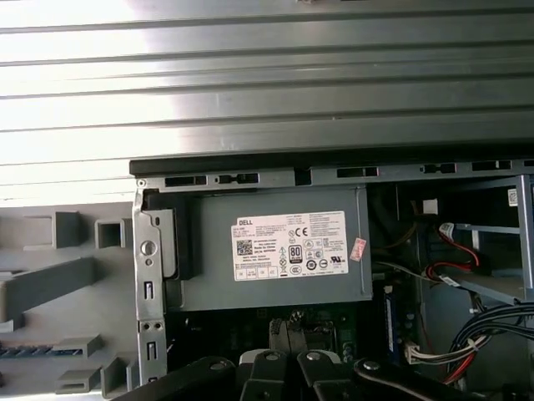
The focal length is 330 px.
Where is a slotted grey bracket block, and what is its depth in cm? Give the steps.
Position in the image: (63, 221)
Edges: (50, 215), (52, 248)
Size in the image = √((52 − 50)² + (248 − 215)²) = 33 px
True size ≈ 3.4 cm
Distance = focal length × true size / size in the image = 330 × 3.4 / 33 = 34.0 cm
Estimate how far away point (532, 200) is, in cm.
22.5
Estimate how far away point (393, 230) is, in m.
0.376
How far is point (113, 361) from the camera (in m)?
0.347
